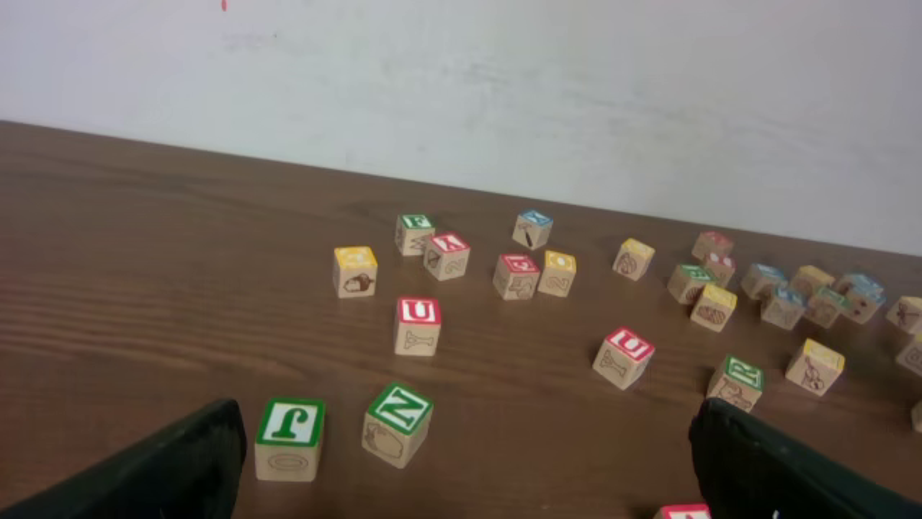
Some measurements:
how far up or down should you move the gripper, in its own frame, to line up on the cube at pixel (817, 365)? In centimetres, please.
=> 17.7 cm down
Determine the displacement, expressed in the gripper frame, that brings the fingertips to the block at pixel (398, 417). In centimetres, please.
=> 3.6 cm left, 11.9 cm down, 12.3 cm forward
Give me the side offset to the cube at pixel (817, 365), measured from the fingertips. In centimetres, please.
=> 29.5 cm right
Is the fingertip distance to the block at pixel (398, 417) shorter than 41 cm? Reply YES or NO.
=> YES
